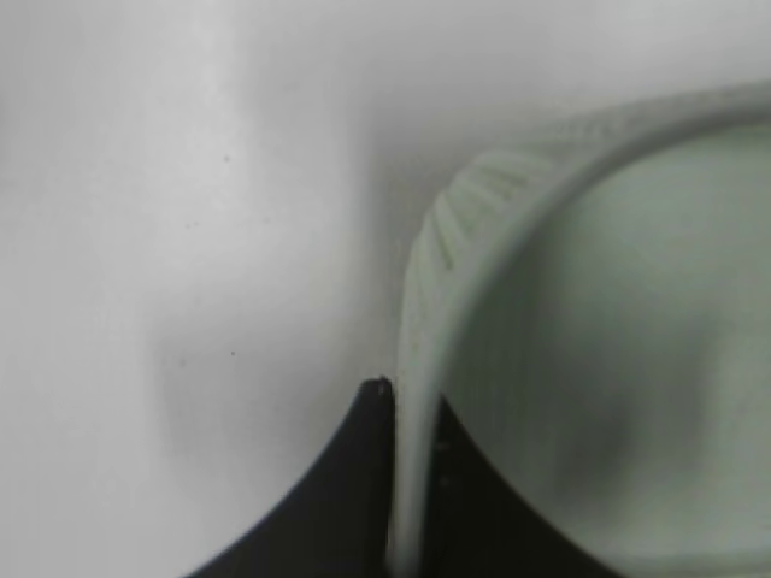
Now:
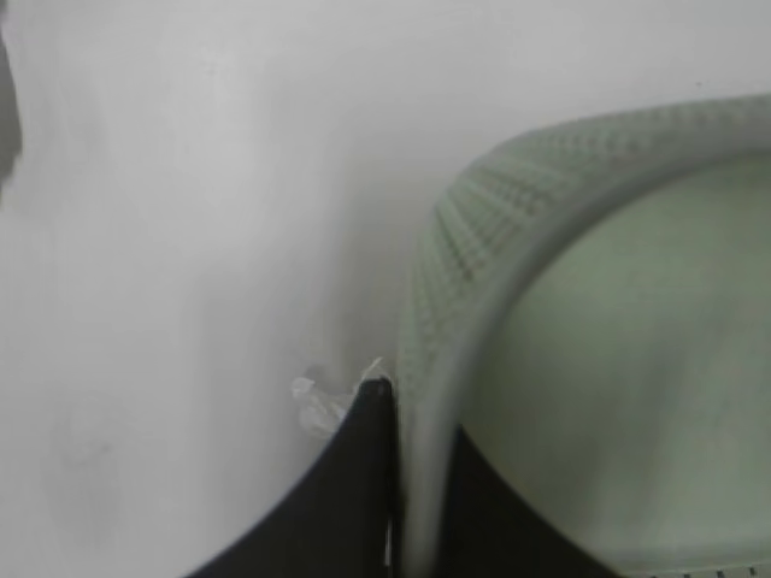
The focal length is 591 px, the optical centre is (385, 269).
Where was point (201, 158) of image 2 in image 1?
out of view
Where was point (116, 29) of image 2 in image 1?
out of view
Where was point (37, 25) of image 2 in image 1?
out of view
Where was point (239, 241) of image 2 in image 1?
out of view
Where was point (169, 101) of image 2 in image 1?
out of view
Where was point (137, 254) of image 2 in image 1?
out of view
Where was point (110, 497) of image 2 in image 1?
out of view
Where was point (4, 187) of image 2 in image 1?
out of view
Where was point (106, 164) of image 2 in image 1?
out of view
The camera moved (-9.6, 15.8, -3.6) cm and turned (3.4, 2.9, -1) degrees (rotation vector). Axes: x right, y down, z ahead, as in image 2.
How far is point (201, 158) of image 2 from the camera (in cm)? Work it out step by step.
Same point in image 1: out of view, so can't triangulate
Estimated depth ≈ 19.2 cm
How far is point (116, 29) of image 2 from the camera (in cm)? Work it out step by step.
Same point in image 1: out of view, so can't triangulate
Estimated depth ≈ 18.1 cm
